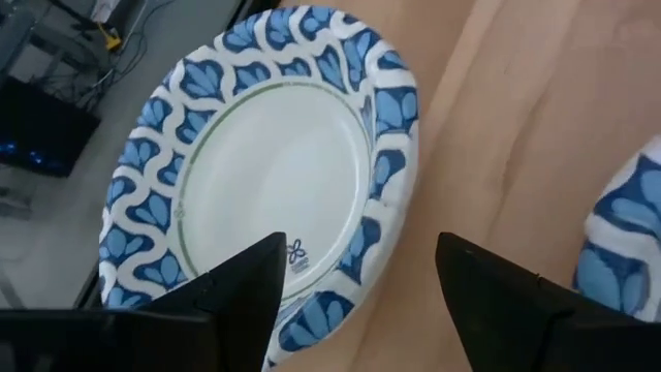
The depth of point <524, 76> is 149mm.
Relative to the camera, the far-corner bowl near <268, 164> sits at a depth of 204mm.
Of point <39, 49> and point <69, 269>, the more distant from the viewpoint is point <39, 49>.
